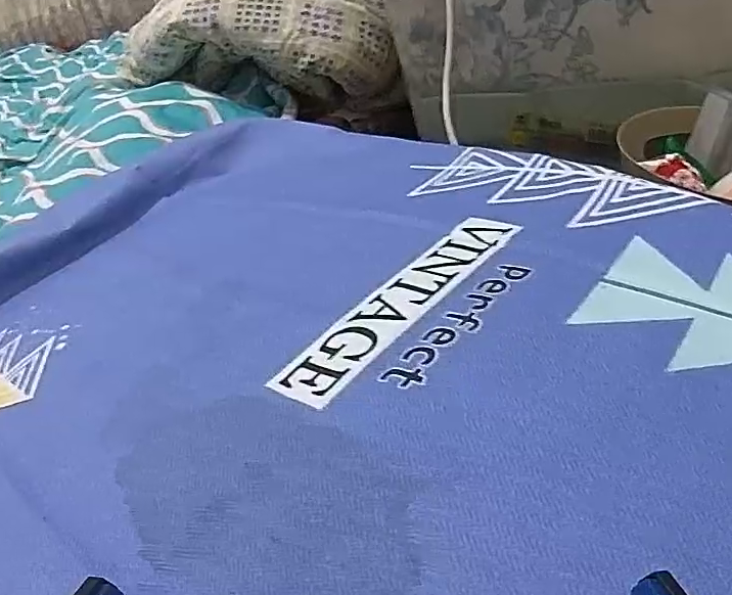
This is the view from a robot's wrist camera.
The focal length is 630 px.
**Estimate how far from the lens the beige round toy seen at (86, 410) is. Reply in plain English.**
I can't spot any beige round toy.

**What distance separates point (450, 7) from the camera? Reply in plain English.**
The estimated depth of point (450, 7) from the camera is 56.7 cm.

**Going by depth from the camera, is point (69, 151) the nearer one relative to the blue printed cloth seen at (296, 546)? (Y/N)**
N

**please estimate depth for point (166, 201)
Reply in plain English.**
Point (166, 201) appears at a camera distance of 55.5 cm.

